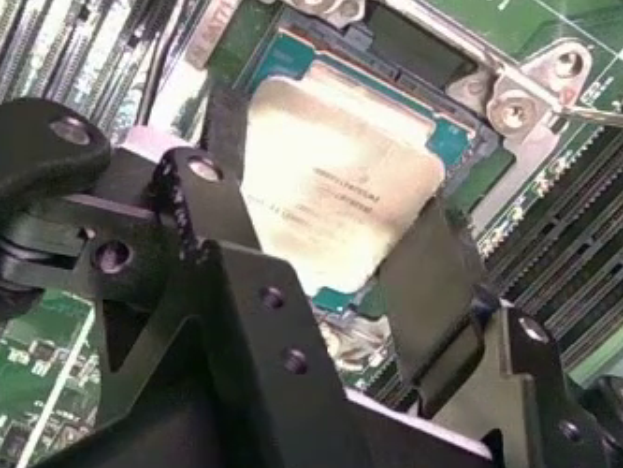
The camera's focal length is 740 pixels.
In this photo, of the spot at pixel (86, 358) and the cpu at (345, 173), the one closer to the camera is the cpu at (345, 173).
The distance between the lens and the socket at (405, 58) is 147 mm.
Between the socket at (405, 58) and the spot at pixel (257, 2), the distance is 31 mm.
The distance from the cpu at (345, 173) to the spot at pixel (332, 103) is 15 mm.
The distance between the camera and the spot at pixel (446, 53) comes out to 146 mm.
Straight-line distance, the spot at pixel (567, 152) to the spot at pixel (86, 358): 127 mm.
In the real scene, the spot at pixel (446, 53) and the spot at pixel (395, 446) are separated by 87 mm, point to point.
